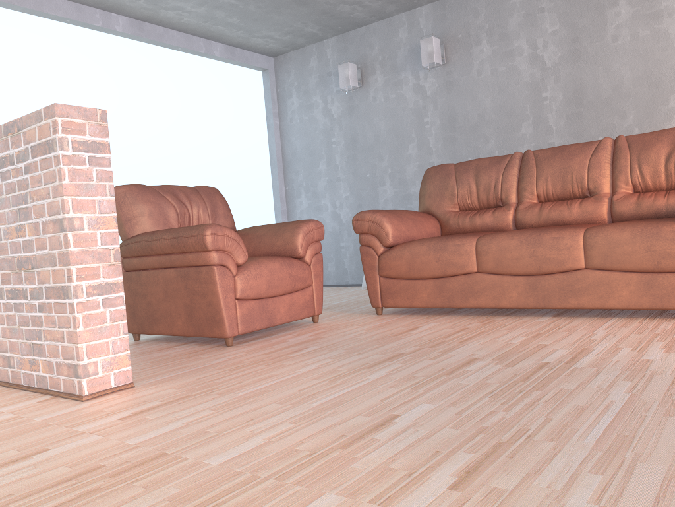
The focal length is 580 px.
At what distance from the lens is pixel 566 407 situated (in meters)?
1.56

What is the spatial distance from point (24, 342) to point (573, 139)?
3947 millimetres

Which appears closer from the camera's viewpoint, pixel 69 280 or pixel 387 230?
pixel 69 280

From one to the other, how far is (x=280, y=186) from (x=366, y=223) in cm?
283

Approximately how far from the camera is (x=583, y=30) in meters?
4.39

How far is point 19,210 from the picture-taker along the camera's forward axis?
2.26 meters

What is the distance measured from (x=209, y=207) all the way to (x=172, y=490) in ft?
8.59

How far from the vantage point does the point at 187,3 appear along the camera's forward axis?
469cm

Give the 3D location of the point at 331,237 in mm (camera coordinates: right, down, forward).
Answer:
(-57, -158, 5967)

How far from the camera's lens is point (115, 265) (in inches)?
86.6

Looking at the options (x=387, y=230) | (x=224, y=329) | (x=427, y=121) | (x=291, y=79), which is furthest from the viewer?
(x=291, y=79)

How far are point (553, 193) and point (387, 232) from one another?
106 centimetres

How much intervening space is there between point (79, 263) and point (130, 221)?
1.26m

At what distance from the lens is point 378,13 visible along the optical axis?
5.25 meters

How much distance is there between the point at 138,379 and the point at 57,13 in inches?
131

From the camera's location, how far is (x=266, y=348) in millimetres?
2820

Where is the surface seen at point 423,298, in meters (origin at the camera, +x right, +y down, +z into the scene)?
(0.50, 0.26, 3.39)

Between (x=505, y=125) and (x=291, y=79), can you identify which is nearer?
(x=505, y=125)

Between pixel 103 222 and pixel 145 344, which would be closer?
pixel 103 222

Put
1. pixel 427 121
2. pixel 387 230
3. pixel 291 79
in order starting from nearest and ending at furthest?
pixel 387 230 < pixel 427 121 < pixel 291 79

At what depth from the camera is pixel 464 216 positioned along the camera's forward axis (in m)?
3.86

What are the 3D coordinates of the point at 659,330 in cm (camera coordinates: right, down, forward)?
(135, 32, 245)

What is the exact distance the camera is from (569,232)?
9.50 ft
